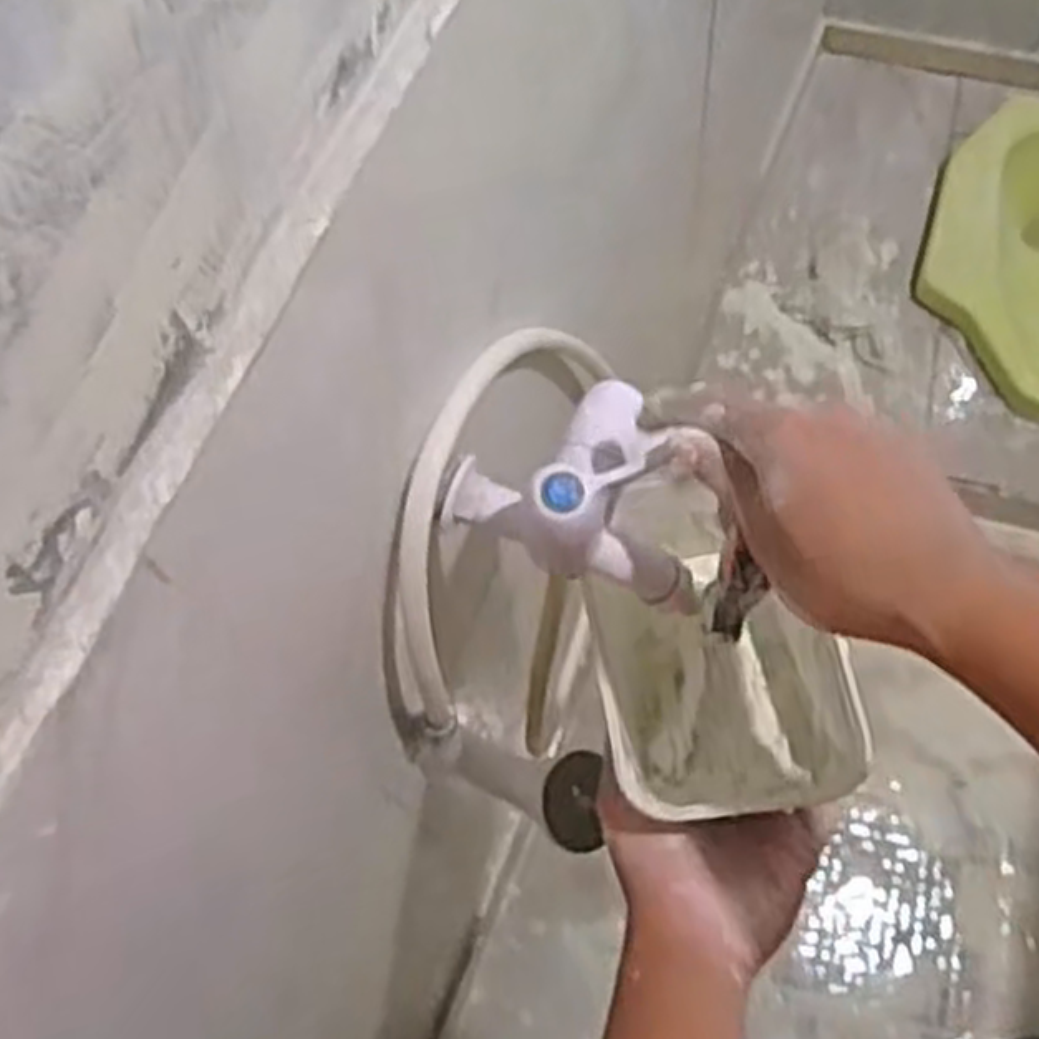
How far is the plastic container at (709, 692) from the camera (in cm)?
60.8
